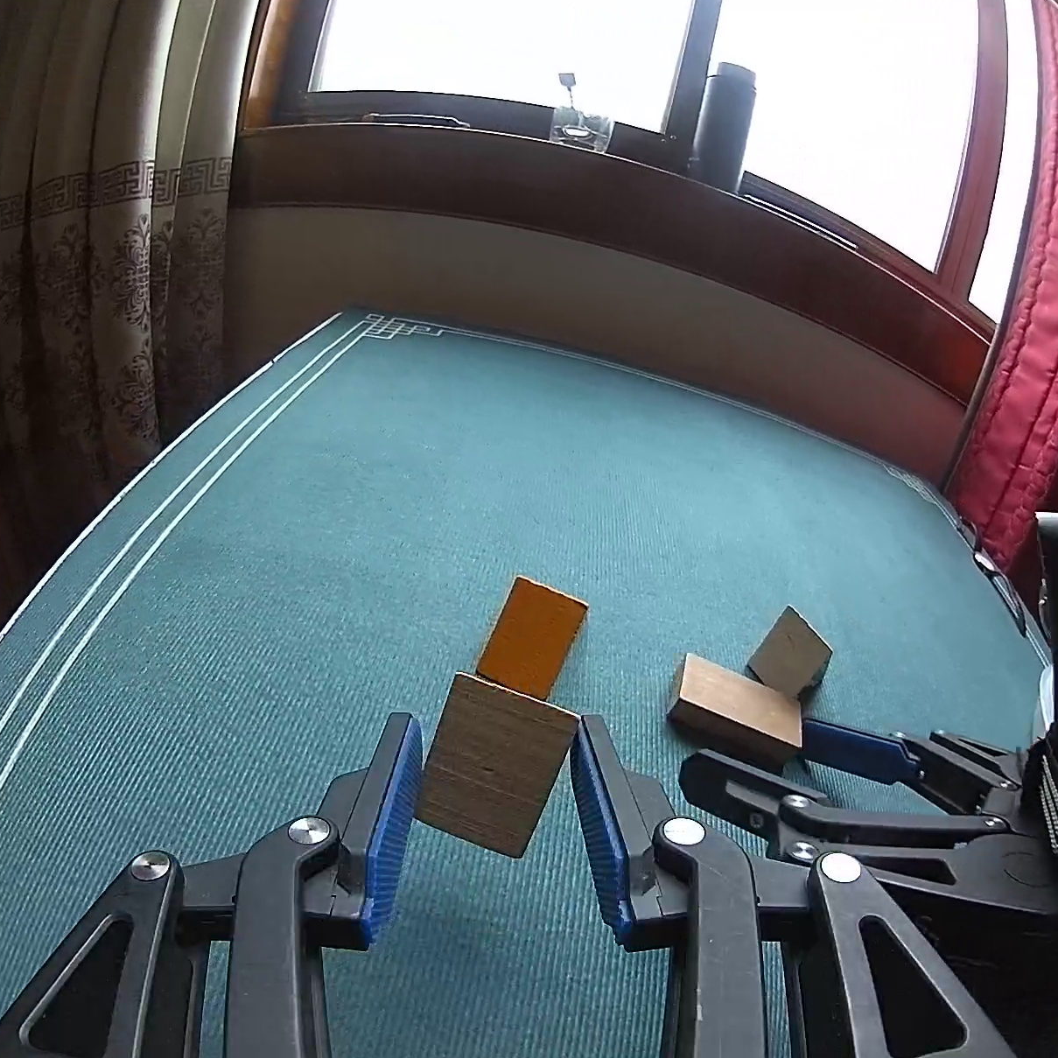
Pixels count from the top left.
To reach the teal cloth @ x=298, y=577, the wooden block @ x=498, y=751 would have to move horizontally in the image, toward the left.
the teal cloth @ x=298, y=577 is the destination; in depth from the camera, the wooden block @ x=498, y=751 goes farther
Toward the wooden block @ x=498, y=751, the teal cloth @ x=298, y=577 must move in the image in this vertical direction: down.
